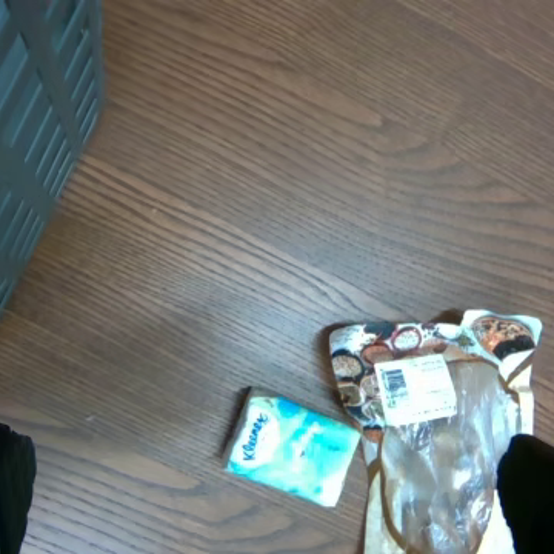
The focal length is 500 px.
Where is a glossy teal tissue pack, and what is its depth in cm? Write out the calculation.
Location: (291, 447)
Opposite edges: (237, 428), (347, 467)
Size in the image = sqrt((347 - 237)^2 + (467 - 428)^2) = 117 px
True size ≈ 7.5 cm
Distance = focal length * true size / size in the image = 500 * 7.5 / 117 = 32.1 cm
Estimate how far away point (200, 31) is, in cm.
34.6
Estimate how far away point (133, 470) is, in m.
0.321
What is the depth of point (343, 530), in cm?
34.2
